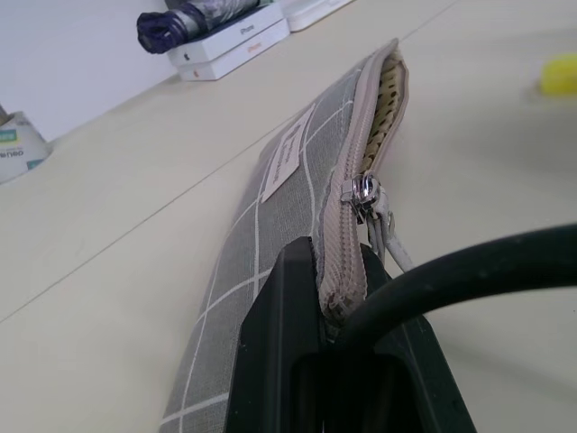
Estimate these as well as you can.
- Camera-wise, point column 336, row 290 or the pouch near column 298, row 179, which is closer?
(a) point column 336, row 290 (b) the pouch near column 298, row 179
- a
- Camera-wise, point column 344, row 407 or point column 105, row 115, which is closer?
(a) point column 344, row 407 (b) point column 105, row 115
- a
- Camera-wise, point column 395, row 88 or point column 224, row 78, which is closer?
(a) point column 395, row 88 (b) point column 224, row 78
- a
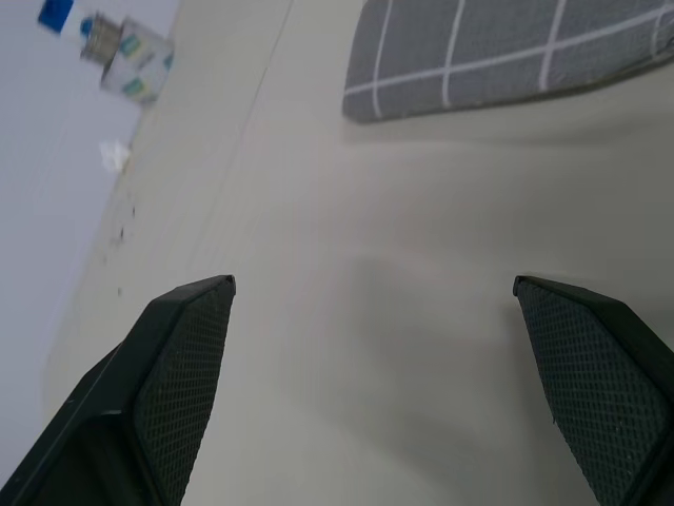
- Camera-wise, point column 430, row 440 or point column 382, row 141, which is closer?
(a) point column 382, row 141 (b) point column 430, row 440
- b
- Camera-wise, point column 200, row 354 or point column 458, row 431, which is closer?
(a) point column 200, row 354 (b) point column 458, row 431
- a
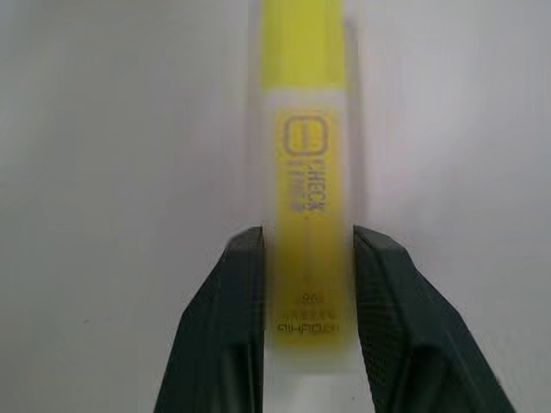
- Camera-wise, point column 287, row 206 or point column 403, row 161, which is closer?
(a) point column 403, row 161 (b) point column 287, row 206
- b
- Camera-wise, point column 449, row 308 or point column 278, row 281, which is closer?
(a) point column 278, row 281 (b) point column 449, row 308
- b
